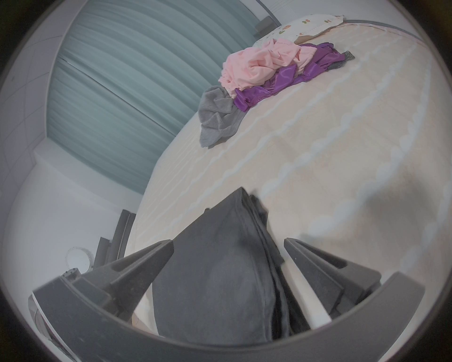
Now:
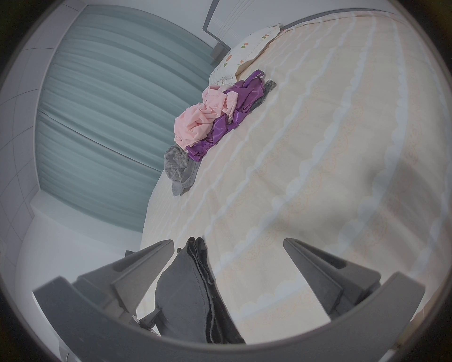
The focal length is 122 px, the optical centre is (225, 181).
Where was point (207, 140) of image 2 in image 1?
[265, 87]
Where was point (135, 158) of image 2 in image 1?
[152, 116]
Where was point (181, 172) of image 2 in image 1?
[221, 117]
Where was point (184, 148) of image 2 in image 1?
[231, 91]
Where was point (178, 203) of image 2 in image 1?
[206, 156]
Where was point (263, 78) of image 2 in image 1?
[335, 49]
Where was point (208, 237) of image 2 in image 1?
[272, 195]
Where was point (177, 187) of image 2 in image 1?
[208, 137]
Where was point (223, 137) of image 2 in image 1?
[286, 88]
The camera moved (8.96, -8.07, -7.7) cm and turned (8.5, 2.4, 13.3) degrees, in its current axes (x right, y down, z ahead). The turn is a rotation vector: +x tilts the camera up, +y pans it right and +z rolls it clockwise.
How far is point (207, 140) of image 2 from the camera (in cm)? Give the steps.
In image 1: (265, 87)
Lens distortion: too large to triangulate
Depth ~ 36.5 cm
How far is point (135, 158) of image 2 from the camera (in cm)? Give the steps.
In image 1: (152, 116)
Lens distortion: too large to triangulate
Depth ~ 140.1 cm
